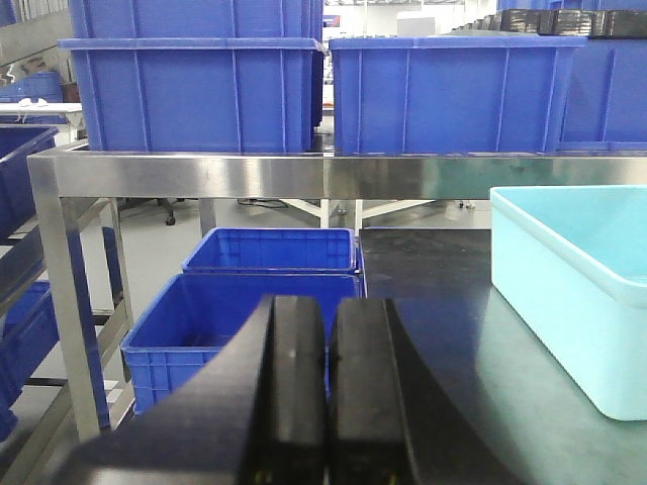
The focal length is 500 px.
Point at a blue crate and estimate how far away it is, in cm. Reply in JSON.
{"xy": [426, 95], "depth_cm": 70.6}
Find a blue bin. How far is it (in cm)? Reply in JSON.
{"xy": [156, 95], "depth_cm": 70.7}
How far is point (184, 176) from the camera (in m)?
0.69
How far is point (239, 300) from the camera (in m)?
1.19
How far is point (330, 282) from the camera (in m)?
1.21
